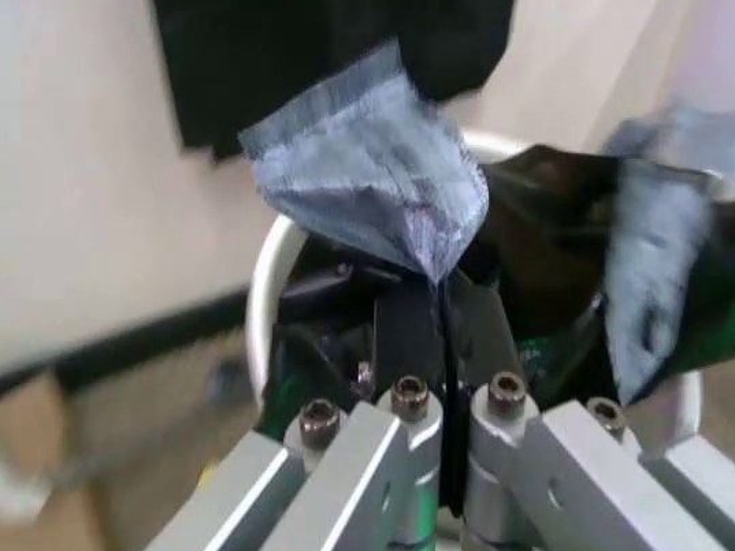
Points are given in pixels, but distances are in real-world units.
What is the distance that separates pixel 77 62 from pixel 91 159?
65 millimetres

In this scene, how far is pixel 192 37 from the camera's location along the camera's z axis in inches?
13.84

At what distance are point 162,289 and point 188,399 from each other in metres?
0.101

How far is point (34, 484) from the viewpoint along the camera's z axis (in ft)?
1.309

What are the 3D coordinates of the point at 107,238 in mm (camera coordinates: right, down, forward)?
(-253, -27, 445)

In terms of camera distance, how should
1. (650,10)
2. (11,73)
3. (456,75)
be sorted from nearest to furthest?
(11,73) < (456,75) < (650,10)

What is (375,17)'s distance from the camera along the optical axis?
390mm

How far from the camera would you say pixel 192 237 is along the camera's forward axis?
0.480 metres

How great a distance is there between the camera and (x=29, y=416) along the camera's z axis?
44.9 centimetres

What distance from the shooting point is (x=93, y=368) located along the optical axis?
51.3 centimetres

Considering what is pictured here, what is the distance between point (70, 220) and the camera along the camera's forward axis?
42.4 centimetres

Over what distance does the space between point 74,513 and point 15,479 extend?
0.063 meters

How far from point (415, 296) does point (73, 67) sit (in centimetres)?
37.4

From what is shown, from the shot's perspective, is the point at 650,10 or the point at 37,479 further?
the point at 650,10

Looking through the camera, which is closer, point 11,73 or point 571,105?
point 11,73

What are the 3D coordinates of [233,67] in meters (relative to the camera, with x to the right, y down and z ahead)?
(-0.110, -0.128, 0.371)

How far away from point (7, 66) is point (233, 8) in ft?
0.570

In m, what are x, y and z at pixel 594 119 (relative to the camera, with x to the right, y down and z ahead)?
(0.337, -0.173, 0.638)

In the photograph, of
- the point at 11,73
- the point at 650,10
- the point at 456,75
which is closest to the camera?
the point at 11,73

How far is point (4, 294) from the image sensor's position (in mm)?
435

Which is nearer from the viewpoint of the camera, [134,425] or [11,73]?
[11,73]

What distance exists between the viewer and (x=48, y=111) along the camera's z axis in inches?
14.76

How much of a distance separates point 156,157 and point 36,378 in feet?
0.779
